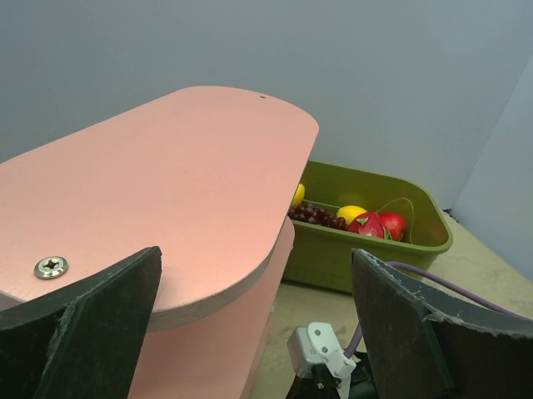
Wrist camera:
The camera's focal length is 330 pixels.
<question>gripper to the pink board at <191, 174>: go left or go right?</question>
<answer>left</answer>
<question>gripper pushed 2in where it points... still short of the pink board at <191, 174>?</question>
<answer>yes</answer>
